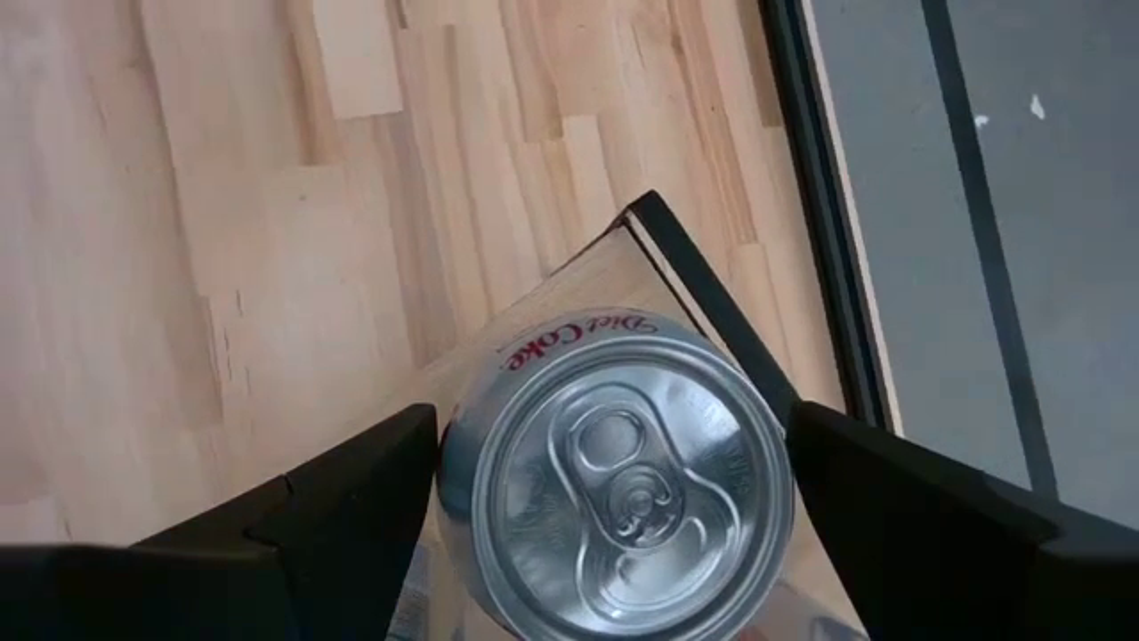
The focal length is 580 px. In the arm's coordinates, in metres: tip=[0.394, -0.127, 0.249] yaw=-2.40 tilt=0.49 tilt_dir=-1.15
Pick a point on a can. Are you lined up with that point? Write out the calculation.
Can: at (614, 481)
Spot straight below the gripper: (619, 422)
Error right in the picture ≈ -0.006 m
Error up in the picture ≈ -0.008 m
Picture right, in the arm's axes = (cos(yaw), sin(yaw)) = (cos(-2.40), sin(-2.40)) = (-0.737, -0.675)
Picture up, in the arm's axes = (-sin(yaw), cos(yaw)) = (0.675, -0.737)
Move = error right × picture right + error up × picture up = -0.006 × (-0.737, -0.675) + (-0.008) × (0.675, -0.737) = (-0.001, 0.010) m
Goal = tip + move = (0.394, -0.127) + (-0.001, 0.010) = (0.393, -0.117) m
Length of the move = √((-0.001)² + 0.010²) = 0.010 m
Lined up (within 0.02 m)? 0.010 < 0.02, so yes
